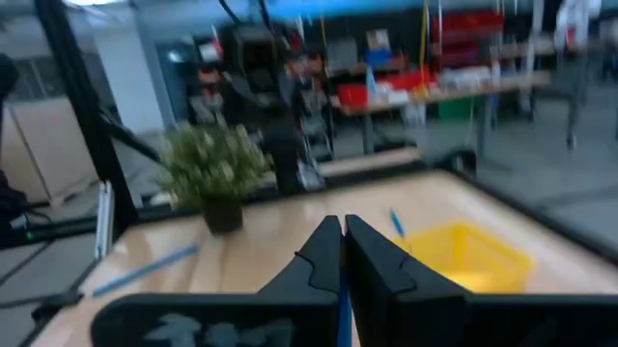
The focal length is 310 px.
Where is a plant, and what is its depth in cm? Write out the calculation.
Location: (215, 163)
Endpoints: (164, 168), (268, 166)
Apparent span = sqrt((268 - 164)^2 + (168 - 166)^2) = 104 px
Real span ≈ 17.1 cm
Distance from the camera = focal length * real span / apparent span = 310 * 17.1 / 104 = 51.0 cm
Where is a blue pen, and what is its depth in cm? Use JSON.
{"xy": [187, 251], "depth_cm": 54.7}
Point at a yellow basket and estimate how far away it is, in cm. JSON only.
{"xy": [462, 253], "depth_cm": 41.2}
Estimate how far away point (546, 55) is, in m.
3.421
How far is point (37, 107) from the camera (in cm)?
320.8
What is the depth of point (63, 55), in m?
0.547
